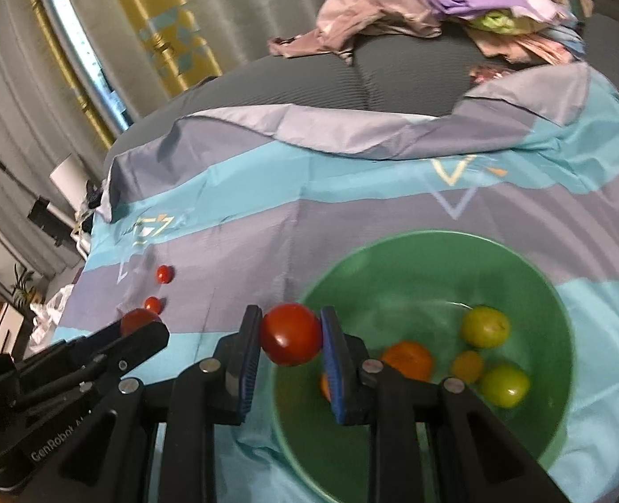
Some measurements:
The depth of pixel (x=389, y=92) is 0.45 m.
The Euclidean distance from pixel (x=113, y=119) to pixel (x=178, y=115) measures 0.65 m.
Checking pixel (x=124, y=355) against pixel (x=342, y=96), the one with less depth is pixel (x=124, y=355).
